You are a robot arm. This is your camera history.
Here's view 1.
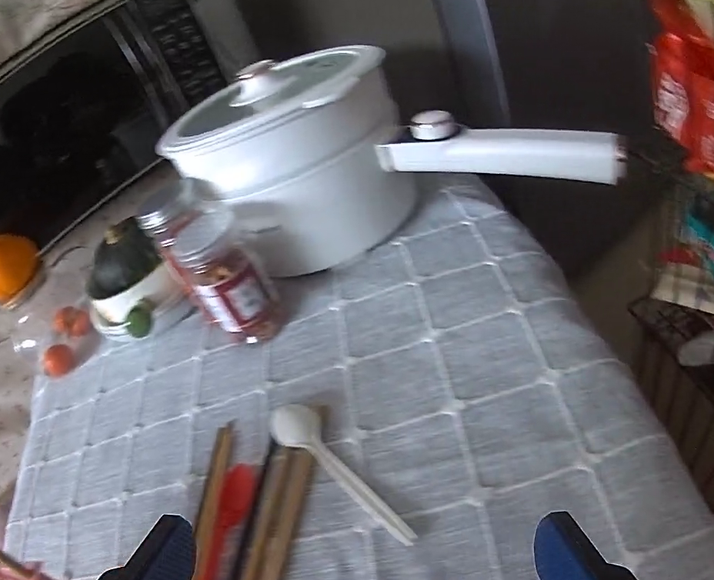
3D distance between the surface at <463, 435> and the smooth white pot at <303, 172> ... 24.6cm
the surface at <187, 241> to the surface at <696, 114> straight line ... 39.7cm
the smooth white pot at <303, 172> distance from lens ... 39.3cm
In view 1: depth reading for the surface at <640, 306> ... 44.2cm
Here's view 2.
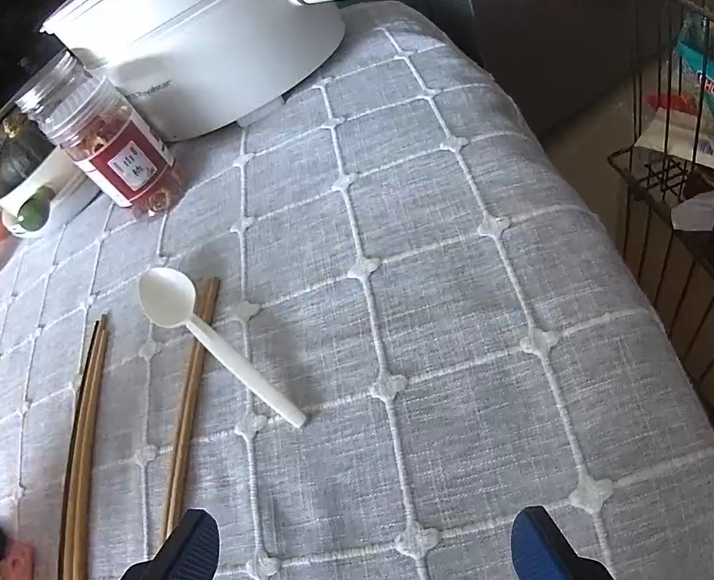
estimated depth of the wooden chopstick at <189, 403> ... 24.0cm
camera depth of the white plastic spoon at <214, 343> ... 24.3cm
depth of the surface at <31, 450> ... 27.4cm
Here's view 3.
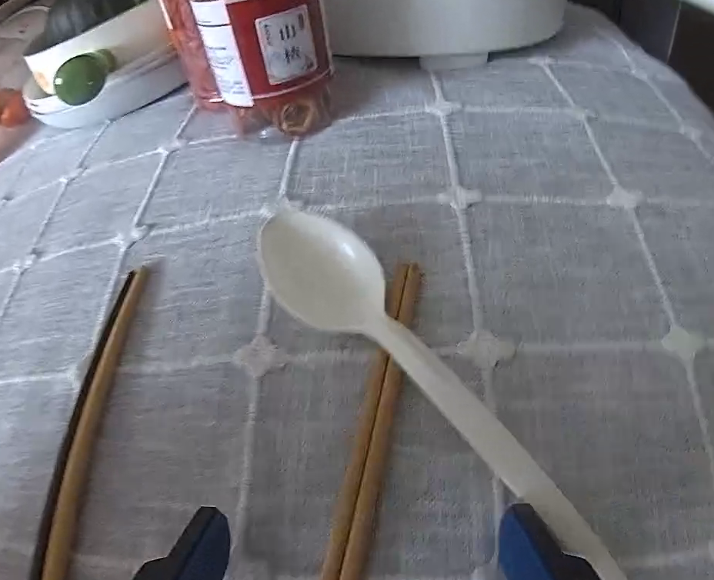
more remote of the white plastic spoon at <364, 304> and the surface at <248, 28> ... the surface at <248, 28>
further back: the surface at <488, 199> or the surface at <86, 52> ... the surface at <86, 52>
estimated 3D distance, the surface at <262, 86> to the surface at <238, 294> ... 10.2cm
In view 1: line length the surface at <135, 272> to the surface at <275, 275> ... 15.6cm
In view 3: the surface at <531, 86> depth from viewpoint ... 23.9cm
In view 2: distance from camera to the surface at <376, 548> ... 16.9cm
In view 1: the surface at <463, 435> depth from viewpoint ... 29.3cm
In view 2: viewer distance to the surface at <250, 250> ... 29.0cm
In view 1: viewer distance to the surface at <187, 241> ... 37.3cm
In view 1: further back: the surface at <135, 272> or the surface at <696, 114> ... the surface at <135, 272>
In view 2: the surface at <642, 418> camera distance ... 15.9cm
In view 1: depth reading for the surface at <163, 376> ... 44.2cm
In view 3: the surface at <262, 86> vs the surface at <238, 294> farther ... the surface at <262, 86>
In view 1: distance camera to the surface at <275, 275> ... 46.6cm
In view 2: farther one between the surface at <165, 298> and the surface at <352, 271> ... the surface at <165, 298>
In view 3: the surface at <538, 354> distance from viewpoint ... 13.8cm
